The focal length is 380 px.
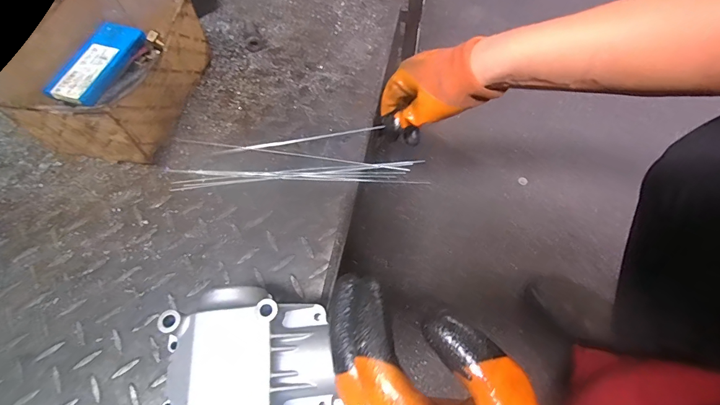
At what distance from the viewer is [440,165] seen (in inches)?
29.06

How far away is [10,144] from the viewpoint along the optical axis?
0.479 meters

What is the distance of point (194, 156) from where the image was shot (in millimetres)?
476

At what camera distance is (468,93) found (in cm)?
38.0

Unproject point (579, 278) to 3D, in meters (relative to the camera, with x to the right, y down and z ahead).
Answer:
(0.377, 0.131, 0.647)

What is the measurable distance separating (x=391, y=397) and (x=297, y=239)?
10.03 inches

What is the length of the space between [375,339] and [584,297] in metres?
0.558

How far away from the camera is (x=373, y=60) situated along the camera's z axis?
0.541 m

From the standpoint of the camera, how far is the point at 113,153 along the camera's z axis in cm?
44.0

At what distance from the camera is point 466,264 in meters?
0.662

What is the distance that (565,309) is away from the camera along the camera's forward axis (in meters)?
0.587

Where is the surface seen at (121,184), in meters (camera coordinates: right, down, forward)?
(-0.288, -0.022, 0.456)

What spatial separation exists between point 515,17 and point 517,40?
75.6cm

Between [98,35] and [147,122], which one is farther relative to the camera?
[98,35]

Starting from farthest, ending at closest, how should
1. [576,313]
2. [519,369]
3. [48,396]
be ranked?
[576,313], [48,396], [519,369]

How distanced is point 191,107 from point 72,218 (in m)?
0.195

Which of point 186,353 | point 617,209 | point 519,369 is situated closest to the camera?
point 519,369

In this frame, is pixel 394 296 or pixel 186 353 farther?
pixel 394 296

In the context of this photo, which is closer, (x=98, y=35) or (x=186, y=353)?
(x=186, y=353)

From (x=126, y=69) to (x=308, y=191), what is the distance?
296mm

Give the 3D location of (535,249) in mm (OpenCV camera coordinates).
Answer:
(316, 85, 678)

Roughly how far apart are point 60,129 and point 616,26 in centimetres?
55.0

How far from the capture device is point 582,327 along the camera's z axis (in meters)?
0.568
